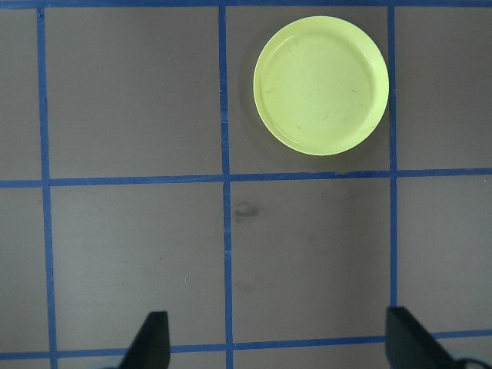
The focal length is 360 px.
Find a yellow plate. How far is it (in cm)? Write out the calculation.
Pixel: (320, 81)
Endpoints: (321, 16), (321, 154)
Span in the image = 154 − 16 = 138 px
Real span ≈ 18.6 cm
Distance = focal length × real span ÷ span in the image = 360 × 18.6 ÷ 138 = 48.5 cm
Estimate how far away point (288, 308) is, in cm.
51.0
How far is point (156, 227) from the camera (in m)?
0.495
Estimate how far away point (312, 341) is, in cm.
51.4
